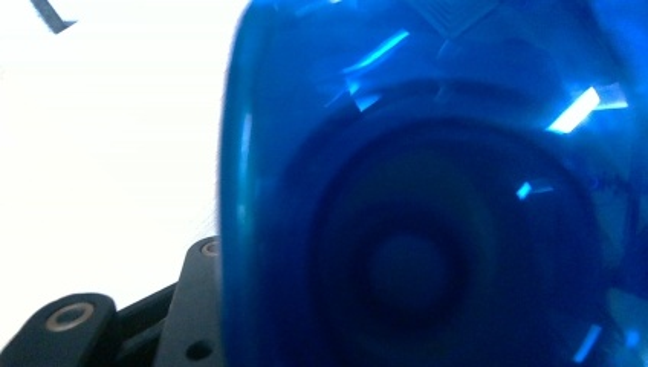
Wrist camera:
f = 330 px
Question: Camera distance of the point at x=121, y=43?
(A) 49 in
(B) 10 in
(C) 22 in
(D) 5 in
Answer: B

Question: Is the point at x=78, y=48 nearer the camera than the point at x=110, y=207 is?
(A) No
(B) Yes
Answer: A

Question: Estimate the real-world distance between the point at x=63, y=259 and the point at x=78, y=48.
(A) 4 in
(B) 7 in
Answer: B

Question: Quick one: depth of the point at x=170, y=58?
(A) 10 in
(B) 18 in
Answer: A

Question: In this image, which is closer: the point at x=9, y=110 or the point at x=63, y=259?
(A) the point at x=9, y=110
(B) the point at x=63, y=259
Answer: B

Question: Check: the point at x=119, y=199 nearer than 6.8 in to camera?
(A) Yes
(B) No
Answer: B

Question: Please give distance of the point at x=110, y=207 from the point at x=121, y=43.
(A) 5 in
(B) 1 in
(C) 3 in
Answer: A

